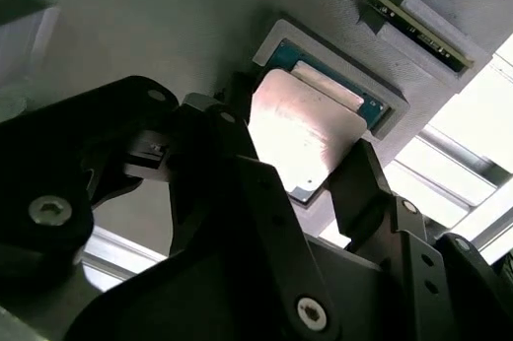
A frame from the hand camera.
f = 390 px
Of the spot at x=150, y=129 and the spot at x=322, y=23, the spot at x=150, y=129 is higher.
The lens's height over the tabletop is 0.144 m.
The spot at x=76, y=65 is 0.000 m above the tabletop.
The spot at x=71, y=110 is 0.062 m above the tabletop.
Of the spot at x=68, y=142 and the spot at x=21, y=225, the spot at x=21, y=225 is higher.
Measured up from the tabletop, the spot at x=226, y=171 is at 0.069 m.
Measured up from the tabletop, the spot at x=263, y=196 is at 0.076 m.
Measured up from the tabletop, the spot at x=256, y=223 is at 0.087 m.
